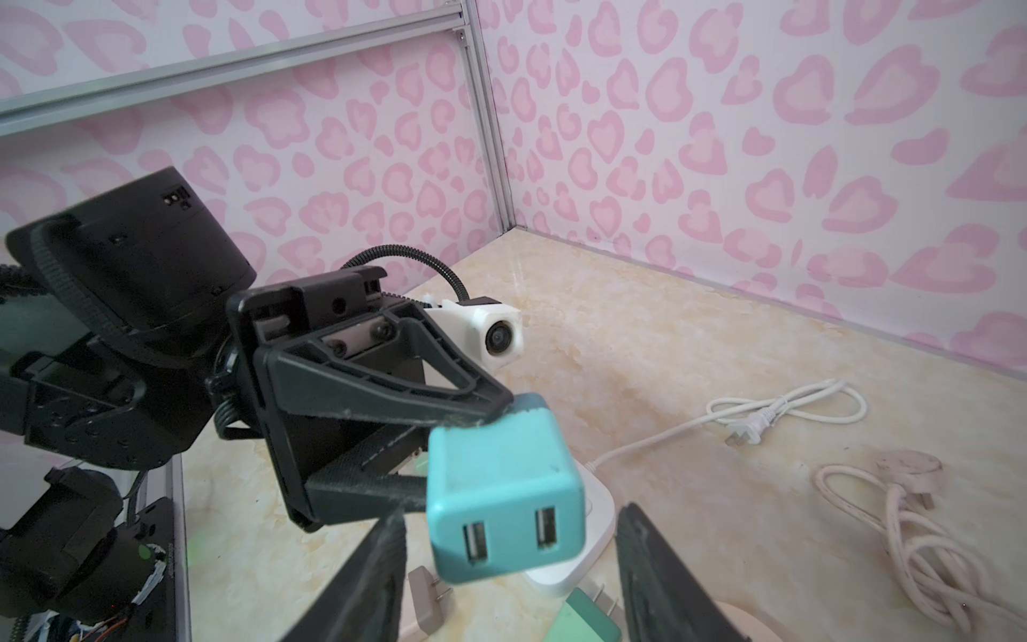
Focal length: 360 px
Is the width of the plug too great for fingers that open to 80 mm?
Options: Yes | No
No
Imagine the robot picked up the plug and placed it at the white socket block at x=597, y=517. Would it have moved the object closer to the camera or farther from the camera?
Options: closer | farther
farther
